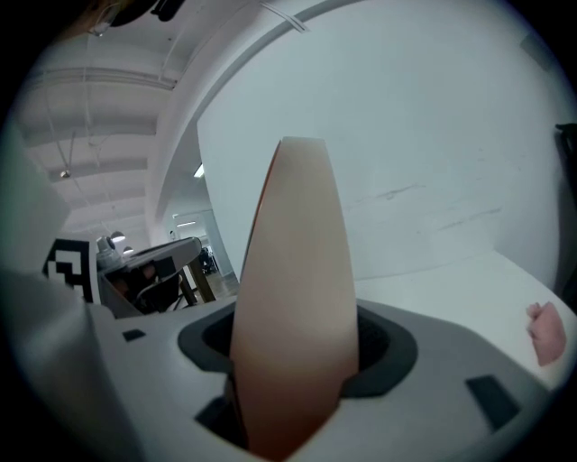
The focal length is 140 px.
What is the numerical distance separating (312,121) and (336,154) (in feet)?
0.566

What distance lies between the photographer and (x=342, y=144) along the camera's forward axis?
0.415 meters

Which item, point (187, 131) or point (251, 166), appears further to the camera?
point (187, 131)

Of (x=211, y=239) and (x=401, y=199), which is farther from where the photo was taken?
(x=211, y=239)

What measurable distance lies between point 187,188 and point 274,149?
4546mm

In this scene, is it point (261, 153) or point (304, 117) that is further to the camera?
point (261, 153)

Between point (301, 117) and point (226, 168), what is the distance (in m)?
0.518

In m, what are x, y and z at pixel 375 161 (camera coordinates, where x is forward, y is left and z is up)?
(0.375, -0.272, 0.221)

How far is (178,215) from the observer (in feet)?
12.843

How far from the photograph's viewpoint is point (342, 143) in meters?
0.413

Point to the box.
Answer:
[293,271]

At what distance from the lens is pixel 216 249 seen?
14.790 ft

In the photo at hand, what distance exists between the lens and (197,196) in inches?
164.98

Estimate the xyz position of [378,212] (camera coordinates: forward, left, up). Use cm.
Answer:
(40.7, -28.8, 5.5)

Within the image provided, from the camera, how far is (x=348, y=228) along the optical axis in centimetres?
47.1

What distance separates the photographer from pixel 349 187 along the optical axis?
1.438 ft

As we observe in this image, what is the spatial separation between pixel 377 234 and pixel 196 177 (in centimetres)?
426.4

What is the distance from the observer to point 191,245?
14.9 centimetres
